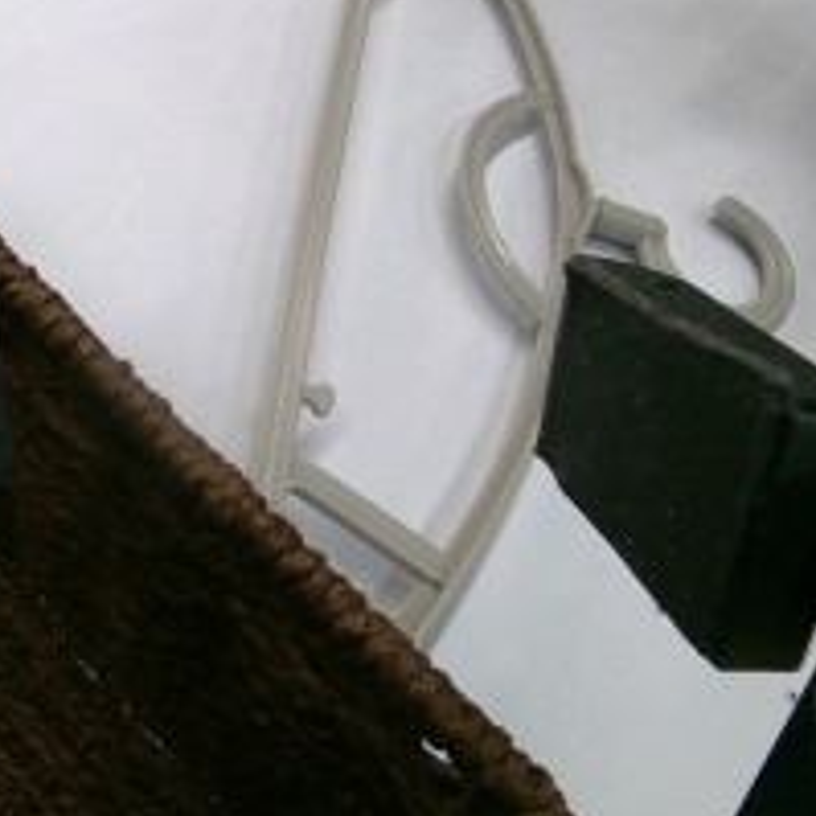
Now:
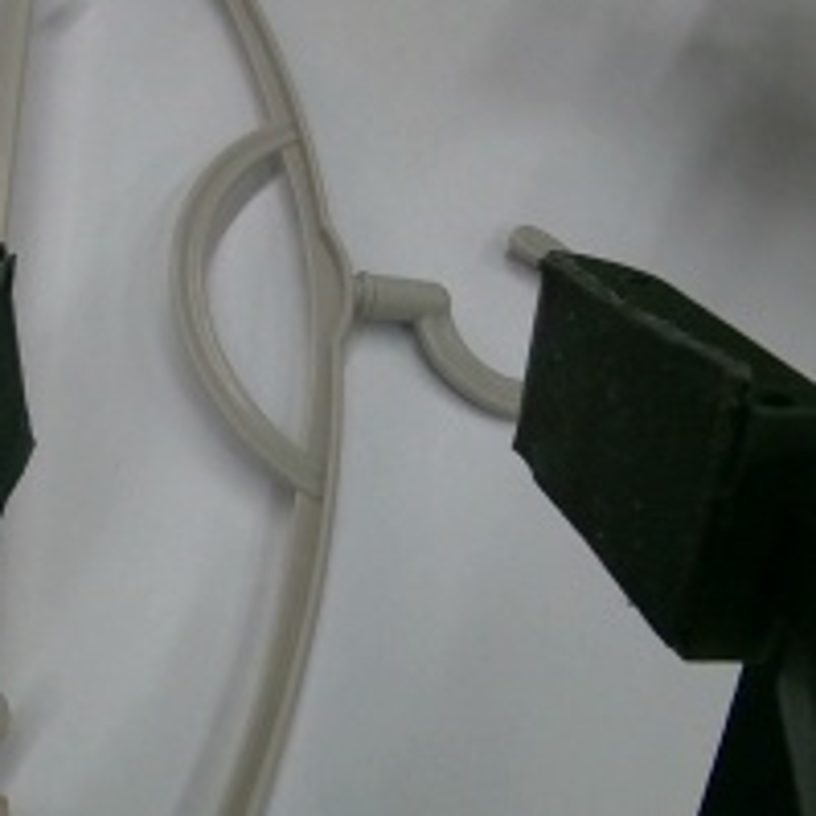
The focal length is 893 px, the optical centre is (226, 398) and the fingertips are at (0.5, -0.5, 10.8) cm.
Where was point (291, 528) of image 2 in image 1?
[532, 353]
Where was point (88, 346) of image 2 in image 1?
[385, 211]
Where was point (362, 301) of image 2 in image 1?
[599, 216]
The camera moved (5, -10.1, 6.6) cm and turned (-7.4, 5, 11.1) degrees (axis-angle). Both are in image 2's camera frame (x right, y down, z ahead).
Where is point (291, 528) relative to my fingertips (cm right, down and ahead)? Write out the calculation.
Match in image 1: (532, 353)
Lens distortion: small
Without the rotation = (532, 353) rotated by (7.4, -5, -11.1) degrees = (427, 189)
Disparity in y = 189 − 528 = -339 px
Pixels from centre = 189 − 398 = -209 px
Depth = (focal length × move down − pixels from centre × move ahead) ÷ disparity = (893 × (-10.1) − (-209) × 6.6) ÷ (-339) = (-9019.3 − (-1379.4)) ÷ (-339) = -7639.9 ÷ (-339) = 22.5 cm
Right of the camera = (x − centre x) × depth ÷ focal length = (291 − 226) × 22.5 ÷ 893 = 1.6 cm
Down from the camera = (y − centre y) × depth ÷ focal length = (528 − 398) × 22.5 ÷ 893 = 3.3 cm
From the fingertips = (right, down, depth) − fingertips = (1.6, 3.3, 22.5) − (0.5, -0.5, 10.8) = (1.1, 3.8, 11.7) cm
Between the fingers? no
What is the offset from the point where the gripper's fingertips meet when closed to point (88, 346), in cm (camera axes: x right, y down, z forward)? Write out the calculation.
Match in image 1: (385, 211)
Lens distortion: small
Without the rotation = (385, 211) rotated by (7.4, -5, -11.1) degrees = (259, 69)
Disparity in y = 69 − 346 = -277 px
Pixels from centre = 69 − 398 = -329 px
Depth = (focal length × move down − pixels from centre × move ahead) ÷ disparity = (893 × (-10.1) − (-329) × 6.6) ÷ (-277) = (-9019.3 − (-2171.4)) ÷ (-277) = -6847.9 ÷ (-277) = 24.7 cm
Right of the camera = (x − centre x) × depth ÷ focal length = (88 − 226) × 24.7 ÷ 893 = -3.8 cm
Down from the camera = (y − centre y) × depth ÷ focal length = (346 − 398) × 24.7 ÷ 893 = -1.4 cm
From the fingertips = (right, down, depth) − fingertips = (-3.8, -1.4, 24.7) − (0.5, -0.5, 10.8) = (-4.3, -0.9, 13.9) cm
Between the fingers? no
